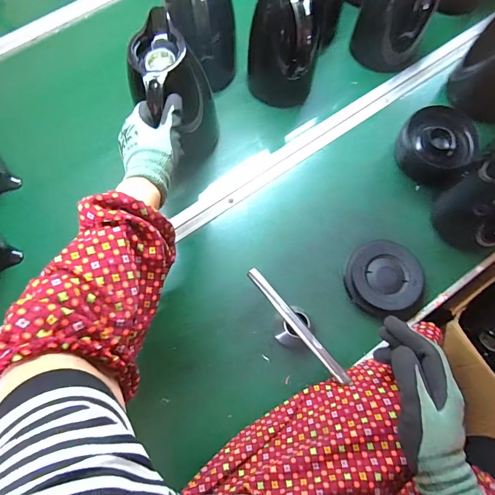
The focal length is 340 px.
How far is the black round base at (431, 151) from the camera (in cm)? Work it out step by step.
Opposite edges: (394, 148), (479, 147)
Real span: about 15.0 cm
Span in pixels = sqrt((479 - 394)^2 + (148 - 147)^2) = 85 px
Distance = focal length * real span / span in pixels = 340 * 15.0 / 85 = 60.0 cm
